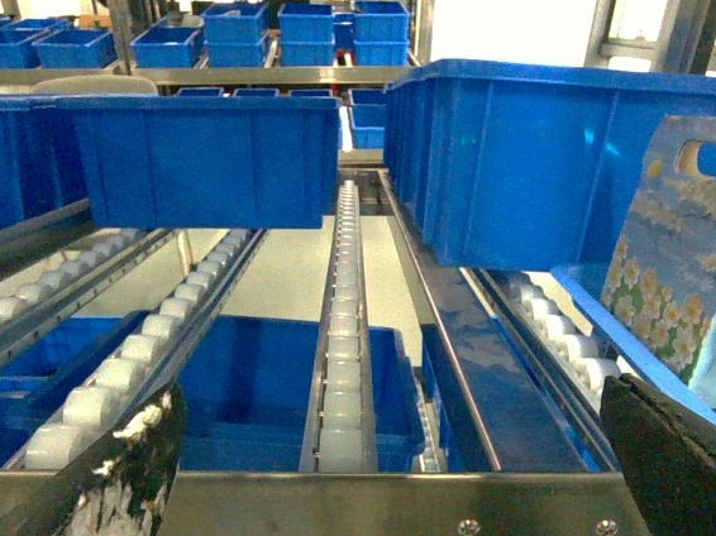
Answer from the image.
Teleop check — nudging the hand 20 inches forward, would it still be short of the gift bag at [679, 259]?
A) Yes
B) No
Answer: B
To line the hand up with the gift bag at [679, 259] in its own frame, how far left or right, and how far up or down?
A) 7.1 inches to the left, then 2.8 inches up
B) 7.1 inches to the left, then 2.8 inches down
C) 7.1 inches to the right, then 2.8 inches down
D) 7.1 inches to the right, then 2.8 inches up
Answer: C
